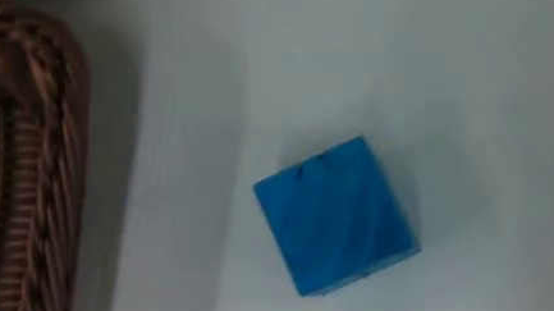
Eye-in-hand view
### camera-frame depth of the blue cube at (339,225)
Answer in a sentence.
Measured from the camera, the blue cube at (339,225) is 30.2 centimetres away.

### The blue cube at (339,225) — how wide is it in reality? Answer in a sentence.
A grasp on the blue cube at (339,225) requires a jaw opening of about 4.8 centimetres.

